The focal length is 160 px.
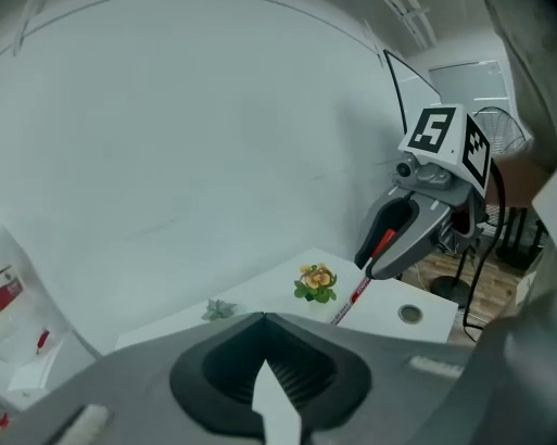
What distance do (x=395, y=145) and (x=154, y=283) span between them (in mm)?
1899

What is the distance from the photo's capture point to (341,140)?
0.841 meters

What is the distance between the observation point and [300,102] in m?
0.661

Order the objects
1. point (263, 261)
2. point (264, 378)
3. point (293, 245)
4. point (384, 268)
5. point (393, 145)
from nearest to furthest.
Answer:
1. point (384, 268)
2. point (264, 378)
3. point (263, 261)
4. point (293, 245)
5. point (393, 145)

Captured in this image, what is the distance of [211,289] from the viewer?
566mm

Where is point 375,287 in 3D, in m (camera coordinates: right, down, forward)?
(0.306, 0.198, 0.460)

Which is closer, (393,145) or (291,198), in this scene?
(291,198)

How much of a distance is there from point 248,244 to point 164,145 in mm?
457

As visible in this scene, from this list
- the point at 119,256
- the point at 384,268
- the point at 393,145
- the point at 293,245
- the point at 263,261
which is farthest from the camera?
the point at 393,145

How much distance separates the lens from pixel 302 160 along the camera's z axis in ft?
2.337

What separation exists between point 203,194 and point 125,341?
584 millimetres

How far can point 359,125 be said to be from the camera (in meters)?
0.922

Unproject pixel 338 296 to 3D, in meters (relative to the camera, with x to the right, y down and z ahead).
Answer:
(0.183, 0.221, 0.456)

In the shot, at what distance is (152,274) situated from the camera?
0.441m

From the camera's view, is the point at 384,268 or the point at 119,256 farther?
the point at 119,256

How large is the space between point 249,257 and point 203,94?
628 millimetres

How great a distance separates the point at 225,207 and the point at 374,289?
21.97 inches

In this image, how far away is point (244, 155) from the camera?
0.567 meters

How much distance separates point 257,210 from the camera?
0.630m

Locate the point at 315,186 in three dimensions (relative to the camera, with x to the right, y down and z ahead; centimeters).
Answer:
(17.8, -17.5, 77.9)

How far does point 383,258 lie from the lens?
14.7 centimetres

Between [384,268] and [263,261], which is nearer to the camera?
[384,268]

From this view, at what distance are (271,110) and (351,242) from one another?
881 mm
